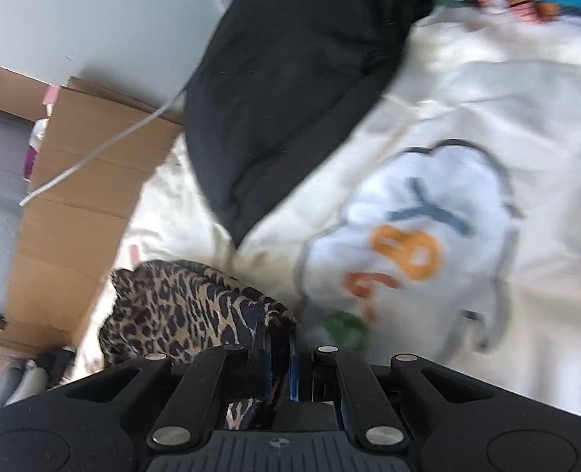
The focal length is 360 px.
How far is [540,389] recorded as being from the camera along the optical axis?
0.12m

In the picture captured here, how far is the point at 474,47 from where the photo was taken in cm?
18.9

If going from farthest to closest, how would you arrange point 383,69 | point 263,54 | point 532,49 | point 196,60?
point 196,60, point 263,54, point 383,69, point 532,49

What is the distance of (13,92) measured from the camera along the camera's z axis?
62.1 centimetres

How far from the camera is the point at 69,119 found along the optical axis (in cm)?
43.9

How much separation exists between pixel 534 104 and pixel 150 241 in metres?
0.48

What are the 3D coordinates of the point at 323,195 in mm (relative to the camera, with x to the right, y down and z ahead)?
(24, -29, 258)

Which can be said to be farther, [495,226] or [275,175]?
[275,175]

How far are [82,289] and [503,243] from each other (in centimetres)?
85.2

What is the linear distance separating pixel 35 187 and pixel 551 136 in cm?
67.1

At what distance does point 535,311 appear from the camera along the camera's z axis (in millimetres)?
134

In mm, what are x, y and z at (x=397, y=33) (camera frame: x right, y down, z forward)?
(76, -144, 219)

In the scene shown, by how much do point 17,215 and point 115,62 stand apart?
44.3 cm

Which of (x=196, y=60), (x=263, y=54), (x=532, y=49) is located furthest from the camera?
(x=196, y=60)

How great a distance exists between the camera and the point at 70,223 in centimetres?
59.8

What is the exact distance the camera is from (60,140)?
0.46 metres

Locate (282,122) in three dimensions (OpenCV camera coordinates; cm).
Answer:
(-0.6, -8.8, 27.2)

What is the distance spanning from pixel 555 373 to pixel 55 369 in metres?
1.06

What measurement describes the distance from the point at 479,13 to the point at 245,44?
0.787 feet

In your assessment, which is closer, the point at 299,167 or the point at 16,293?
the point at 299,167

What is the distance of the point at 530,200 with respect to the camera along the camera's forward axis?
0.500ft

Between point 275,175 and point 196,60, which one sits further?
point 196,60

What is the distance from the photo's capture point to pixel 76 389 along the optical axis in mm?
64
